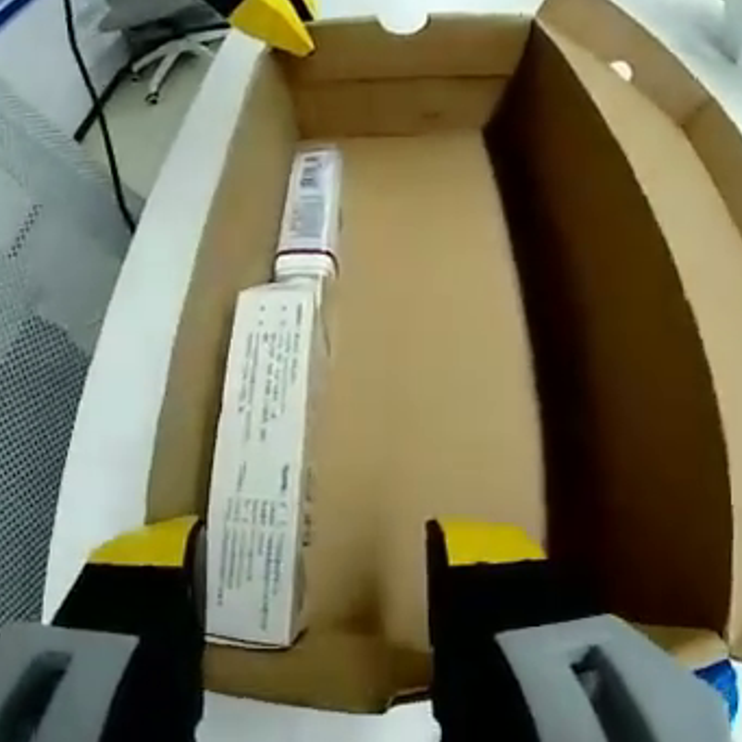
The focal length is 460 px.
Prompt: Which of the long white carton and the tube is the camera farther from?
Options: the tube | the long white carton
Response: the tube

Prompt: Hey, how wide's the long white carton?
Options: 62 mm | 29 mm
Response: 29 mm

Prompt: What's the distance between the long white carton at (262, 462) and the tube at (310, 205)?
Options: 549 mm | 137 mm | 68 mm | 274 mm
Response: 137 mm

